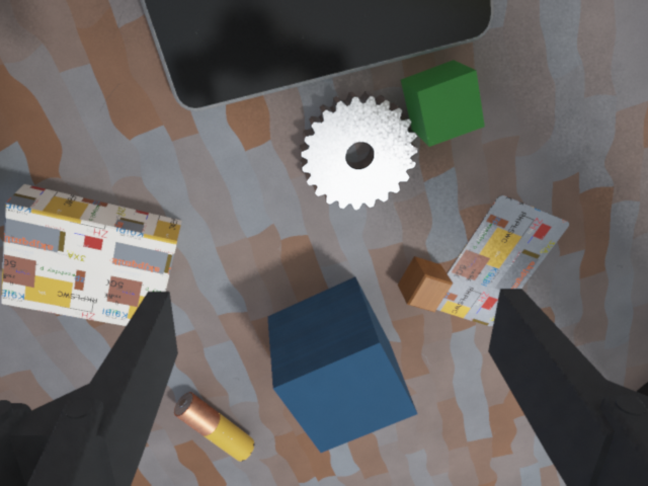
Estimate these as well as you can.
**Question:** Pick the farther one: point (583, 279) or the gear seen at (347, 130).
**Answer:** point (583, 279)

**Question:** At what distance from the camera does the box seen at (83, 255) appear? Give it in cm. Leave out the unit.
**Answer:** 24.7

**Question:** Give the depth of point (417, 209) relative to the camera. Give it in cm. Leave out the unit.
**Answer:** 29.2

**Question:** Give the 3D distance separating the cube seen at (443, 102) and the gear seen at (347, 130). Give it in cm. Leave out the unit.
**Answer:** 4.8

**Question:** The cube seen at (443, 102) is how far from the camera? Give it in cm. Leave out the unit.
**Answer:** 23.3

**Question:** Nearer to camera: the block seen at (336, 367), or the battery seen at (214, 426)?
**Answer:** block

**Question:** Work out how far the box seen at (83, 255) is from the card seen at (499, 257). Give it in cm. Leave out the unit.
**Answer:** 24.5

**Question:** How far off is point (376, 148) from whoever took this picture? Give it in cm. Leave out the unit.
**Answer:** 25.7

